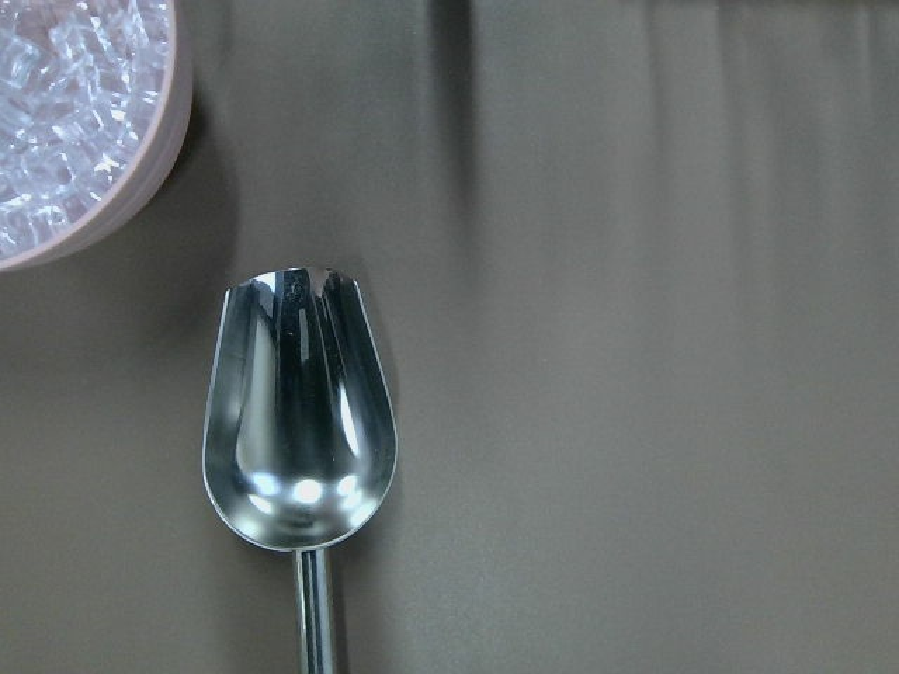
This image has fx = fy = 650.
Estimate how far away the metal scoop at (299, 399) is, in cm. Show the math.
Actual size ≈ 17.9 cm
Endpoints: (299, 268), (299, 611)
Size in pixels = 611 − 268 = 343 px
Depth = focal length × actual size ÷ size in pixels = 650 × 17.9 ÷ 343 = 33.9 cm
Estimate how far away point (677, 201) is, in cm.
37.4
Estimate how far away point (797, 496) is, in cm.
37.6
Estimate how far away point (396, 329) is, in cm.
37.2
